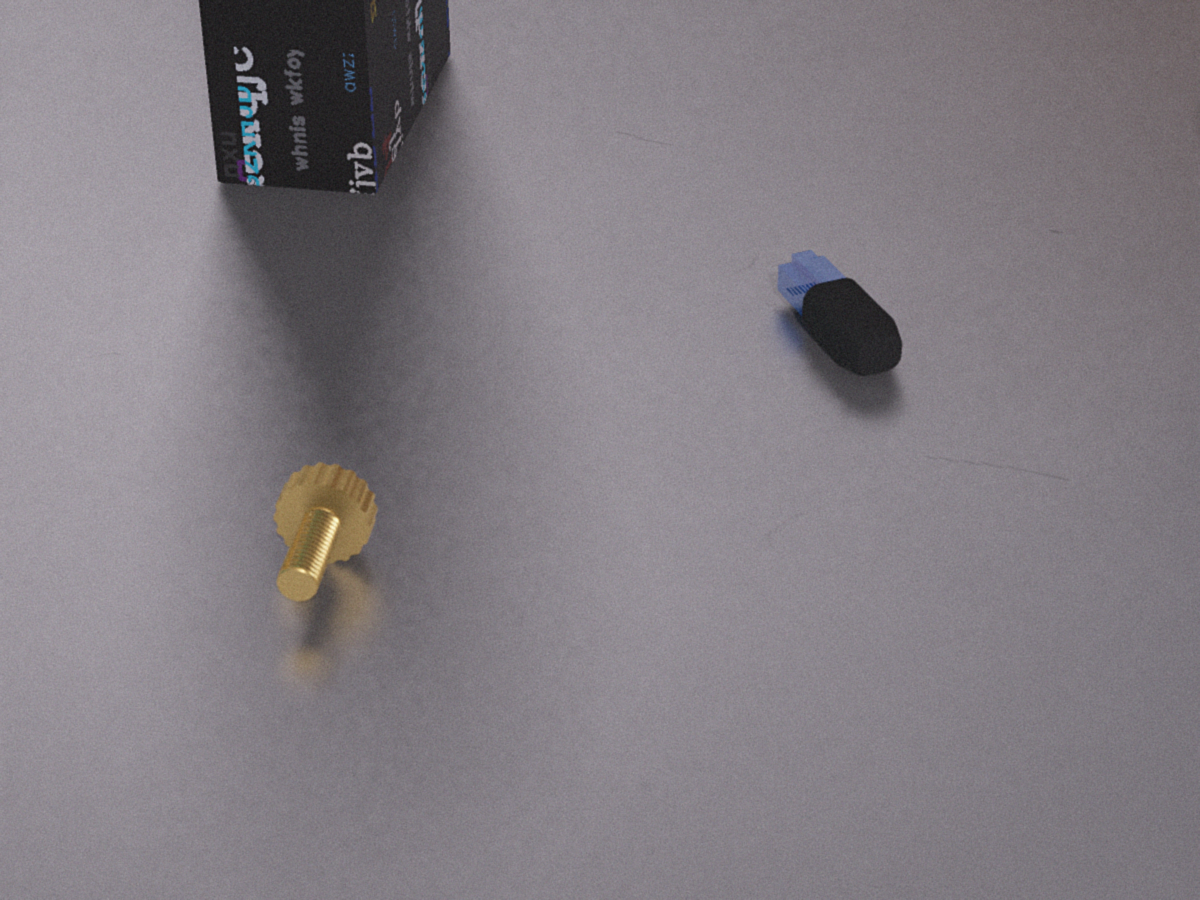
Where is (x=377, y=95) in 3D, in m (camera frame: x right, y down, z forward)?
(-0.055, -0.088, 0.599)

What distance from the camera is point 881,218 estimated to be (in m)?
0.59

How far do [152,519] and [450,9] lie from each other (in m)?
0.26

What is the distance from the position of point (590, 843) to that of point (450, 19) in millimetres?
347

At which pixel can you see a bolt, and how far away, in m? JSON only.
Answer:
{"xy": [320, 524], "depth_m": 0.466}

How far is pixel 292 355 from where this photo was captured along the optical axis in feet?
1.78

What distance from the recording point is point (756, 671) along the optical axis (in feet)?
1.47

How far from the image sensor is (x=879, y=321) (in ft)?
1.74

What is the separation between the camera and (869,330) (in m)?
0.53

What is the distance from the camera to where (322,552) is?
0.46 m

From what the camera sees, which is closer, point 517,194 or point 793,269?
point 793,269

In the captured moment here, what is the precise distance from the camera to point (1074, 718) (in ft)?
1.43

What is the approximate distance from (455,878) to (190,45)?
348 millimetres

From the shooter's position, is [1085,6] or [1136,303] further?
[1085,6]

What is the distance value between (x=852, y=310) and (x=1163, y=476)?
78 mm

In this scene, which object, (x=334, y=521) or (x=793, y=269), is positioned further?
(x=793, y=269)

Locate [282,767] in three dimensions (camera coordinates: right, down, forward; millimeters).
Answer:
(-56, 56, 427)

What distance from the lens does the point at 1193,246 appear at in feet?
1.91
